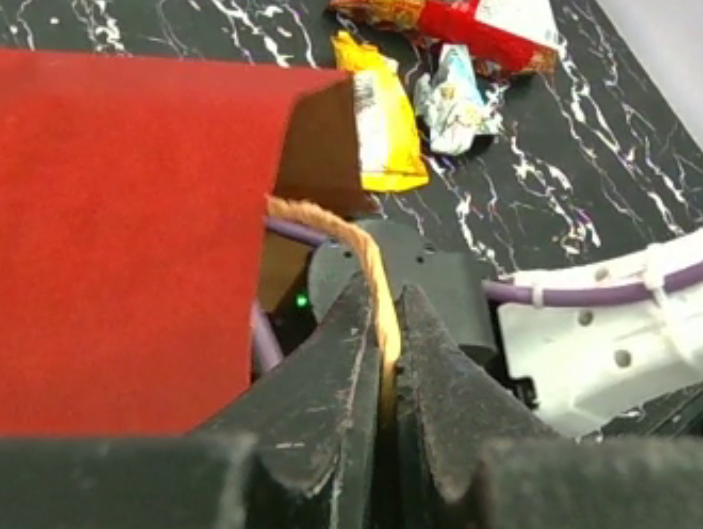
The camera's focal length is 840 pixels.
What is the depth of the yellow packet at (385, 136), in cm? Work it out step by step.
Real span ≈ 11.3 cm
Opposite edges: (367, 46), (397, 190)
Span in the image = sqrt((397 - 367)^2 + (190 - 46)^2) = 147 px
Distance from the camera = focal length * real span / span in the image = 840 * 11.3 / 147 = 64.6 cm
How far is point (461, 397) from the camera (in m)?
0.089
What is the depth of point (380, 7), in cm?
65.2
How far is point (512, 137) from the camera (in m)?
0.699
